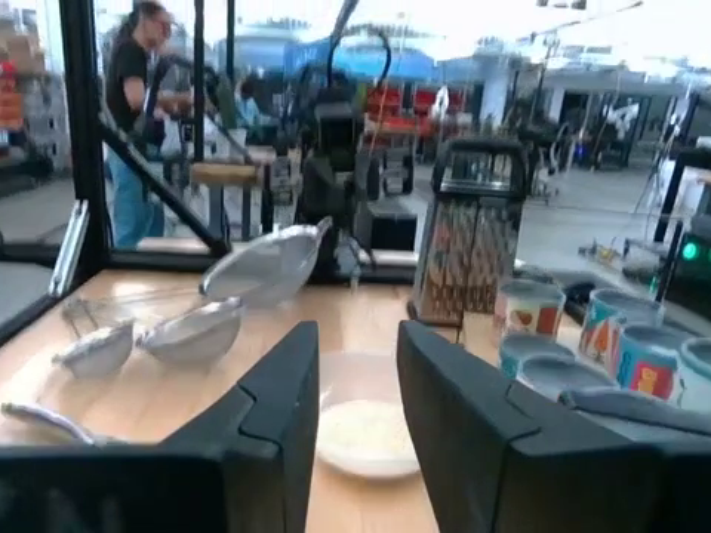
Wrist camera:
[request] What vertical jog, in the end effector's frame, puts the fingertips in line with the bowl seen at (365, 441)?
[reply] 21.1 centimetres down.
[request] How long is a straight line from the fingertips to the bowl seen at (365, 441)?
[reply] 30.4 centimetres.
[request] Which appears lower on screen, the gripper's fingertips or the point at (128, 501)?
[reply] The point at (128, 501).
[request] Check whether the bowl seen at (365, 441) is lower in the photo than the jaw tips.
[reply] Yes.
